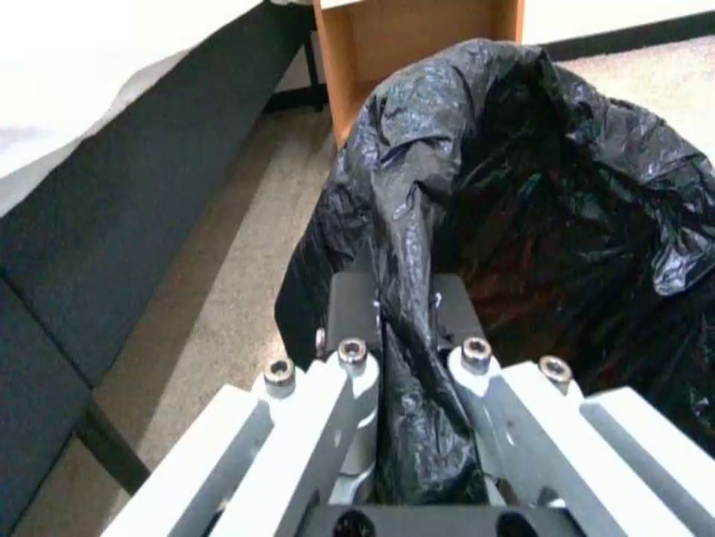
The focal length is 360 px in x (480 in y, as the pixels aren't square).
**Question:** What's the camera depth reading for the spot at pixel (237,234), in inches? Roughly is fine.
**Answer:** 31 inches

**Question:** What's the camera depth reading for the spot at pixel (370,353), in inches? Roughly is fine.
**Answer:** 4 inches

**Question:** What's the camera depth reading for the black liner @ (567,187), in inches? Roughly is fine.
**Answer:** 7 inches

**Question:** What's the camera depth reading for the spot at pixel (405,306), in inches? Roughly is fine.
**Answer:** 4 inches

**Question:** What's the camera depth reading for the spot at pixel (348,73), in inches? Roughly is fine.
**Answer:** 36 inches

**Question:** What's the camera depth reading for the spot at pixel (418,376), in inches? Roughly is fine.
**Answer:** 4 inches

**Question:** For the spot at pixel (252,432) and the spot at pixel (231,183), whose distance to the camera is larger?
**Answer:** the spot at pixel (231,183)

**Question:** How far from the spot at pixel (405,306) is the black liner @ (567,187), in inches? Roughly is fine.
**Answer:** 5 inches

